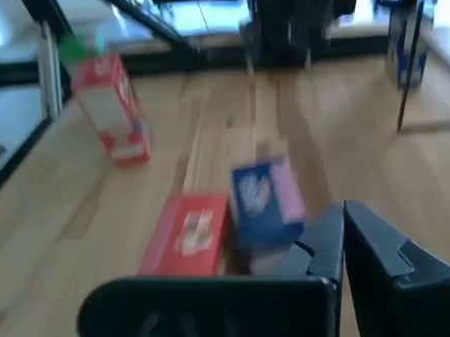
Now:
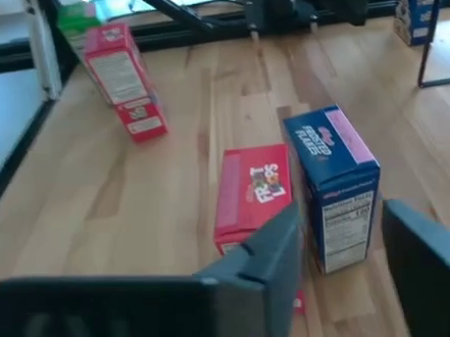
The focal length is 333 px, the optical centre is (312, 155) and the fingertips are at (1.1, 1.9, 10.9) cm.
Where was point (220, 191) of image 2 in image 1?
[154, 238]
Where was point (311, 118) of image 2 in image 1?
[257, 171]
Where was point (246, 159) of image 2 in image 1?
[186, 207]
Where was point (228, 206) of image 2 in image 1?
[154, 254]
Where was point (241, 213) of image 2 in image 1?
[162, 263]
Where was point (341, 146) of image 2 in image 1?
[274, 204]
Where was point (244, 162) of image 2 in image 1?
[183, 210]
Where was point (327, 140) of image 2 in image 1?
[263, 196]
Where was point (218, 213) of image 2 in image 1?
[143, 261]
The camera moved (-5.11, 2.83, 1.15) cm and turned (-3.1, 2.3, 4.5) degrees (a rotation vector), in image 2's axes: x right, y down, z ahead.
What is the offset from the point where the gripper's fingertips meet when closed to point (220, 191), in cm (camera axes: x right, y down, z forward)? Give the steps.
Same point in image 1: (154, 238)
Lens distortion: small
Without the rotation = (154, 238) rotated by (3.1, -2.3, -4.5) degrees = (146, 233)
Disparity in x = 146 − 220 = -74 px
Pixels from centre = 146 − 312 = -166 px
Depth = (focal length × move right − pixels from centre × move ahead) ÷ disparity = (333 × (-5.11) − (-166) × 1.15) ÷ (-74) = (-1701.63 − (-190.9)) ÷ (-74) = -1510.73 ÷ (-74) = 20.4 cm
Right of the camera = (x − centre x) × depth ÷ focal length = (220 − 312) × 20.4 ÷ 333 = -5.6 cm
Down from the camera = (y − centre y) × depth ÷ focal length = (191 − 155) × 20.4 ÷ 333 = 2.2 cm
From the fingertips = (right, down, depth) − fingertips = (-5.6, 2.2, 20.4) − (1.1, 1.9, 10.9) = (-6.7, 0.3, 9.5) cm
Is that point where the fingertips would close? no
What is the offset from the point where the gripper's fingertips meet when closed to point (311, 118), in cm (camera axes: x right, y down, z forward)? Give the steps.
Same point in image 1: (257, 171)
Lens distortion: small
Without the rotation = (257, 171) rotated by (3.1, -2.3, -4.5) degrees = (244, 158)
Disparity in x = 244 − 311 = -67 px
Pixels from centre = 244 − 312 = -68 px
Depth = (focal length × move right − pixels from centre × move ahead) ÷ disparity = (333 × (-5.11) − (-68) × 1.15) ÷ (-67) = (-1701.63 − (-78.2)) ÷ (-67) = -1623.43 ÷ (-67) = 24.2 cm
Right of the camera = (x − centre x) × depth ÷ focal length = (311 − 312) × 24.2 ÷ 333 = -0.1 cm
Down from the camera = (y − centre y) × depth ÷ focal length = (118 − 155) × 24.2 ÷ 333 = -2.7 cm
From the fingertips = (right, down, depth) − fingertips = (-0.1, -2.7, 24.2) − (1.1, 1.9, 10.9) = (-1.2, -4.6, 13.3) cm
Is that point where the fingertips would close? no
